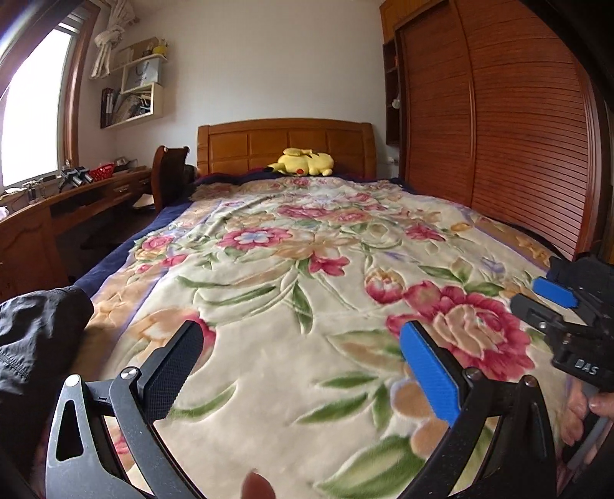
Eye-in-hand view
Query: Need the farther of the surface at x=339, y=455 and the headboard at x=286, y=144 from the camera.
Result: the headboard at x=286, y=144
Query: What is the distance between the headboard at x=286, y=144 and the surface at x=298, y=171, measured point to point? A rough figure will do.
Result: 34 centimetres
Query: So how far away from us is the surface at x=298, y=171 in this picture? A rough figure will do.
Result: 153 centimetres
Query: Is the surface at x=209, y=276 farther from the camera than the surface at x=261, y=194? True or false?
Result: false
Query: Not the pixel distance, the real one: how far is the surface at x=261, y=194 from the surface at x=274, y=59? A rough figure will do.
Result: 128 centimetres
